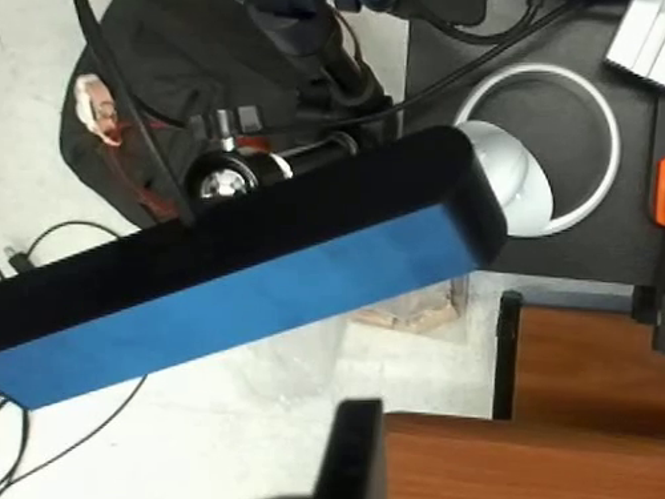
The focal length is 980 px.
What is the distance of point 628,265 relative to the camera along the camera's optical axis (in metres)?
0.542

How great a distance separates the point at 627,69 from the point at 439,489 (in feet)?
0.838

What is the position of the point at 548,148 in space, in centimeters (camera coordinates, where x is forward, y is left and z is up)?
(54.3, -12.2, 5.7)

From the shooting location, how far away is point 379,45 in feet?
3.918

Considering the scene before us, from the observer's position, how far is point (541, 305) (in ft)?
3.153

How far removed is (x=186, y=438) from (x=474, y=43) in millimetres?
1040

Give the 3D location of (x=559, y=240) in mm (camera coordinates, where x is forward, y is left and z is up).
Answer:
(550, -130, 6)

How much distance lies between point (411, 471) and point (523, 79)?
0.758ft

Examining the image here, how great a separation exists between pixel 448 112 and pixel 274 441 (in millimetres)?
944

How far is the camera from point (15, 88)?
1448mm

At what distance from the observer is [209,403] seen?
4.709 feet

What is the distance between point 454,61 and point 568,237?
0.118 m

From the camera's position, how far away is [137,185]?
125.0 centimetres

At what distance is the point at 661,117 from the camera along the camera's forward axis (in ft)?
1.697

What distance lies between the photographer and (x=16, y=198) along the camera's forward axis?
1.474 meters

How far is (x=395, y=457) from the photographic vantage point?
1.827ft

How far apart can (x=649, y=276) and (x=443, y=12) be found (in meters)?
0.186

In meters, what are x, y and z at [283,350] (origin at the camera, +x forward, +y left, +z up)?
(1.225, 0.058, -0.126)
